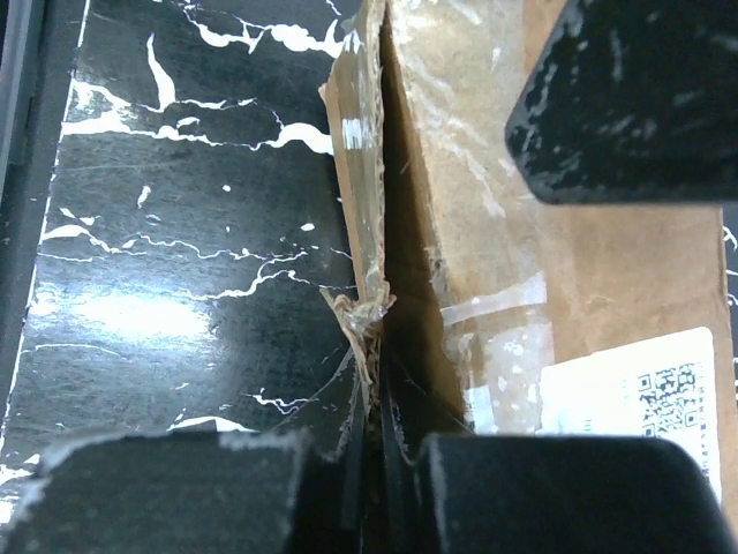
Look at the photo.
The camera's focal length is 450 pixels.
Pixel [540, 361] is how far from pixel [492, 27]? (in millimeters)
approx 68 millimeters
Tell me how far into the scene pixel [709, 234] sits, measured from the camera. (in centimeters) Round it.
It's about 10 centimeters away.
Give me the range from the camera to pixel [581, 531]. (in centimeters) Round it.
Depth: 3 centimeters.
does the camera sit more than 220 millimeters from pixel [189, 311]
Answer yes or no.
No
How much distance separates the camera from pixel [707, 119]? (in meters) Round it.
About 0.03 meters.
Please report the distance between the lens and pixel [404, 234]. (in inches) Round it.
It's roughly 4 inches from the lens.
